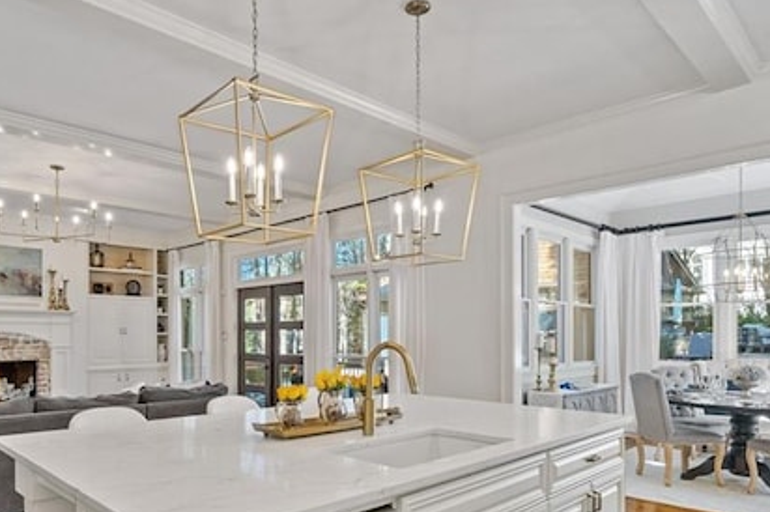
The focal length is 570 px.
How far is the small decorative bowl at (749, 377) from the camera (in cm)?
545.5
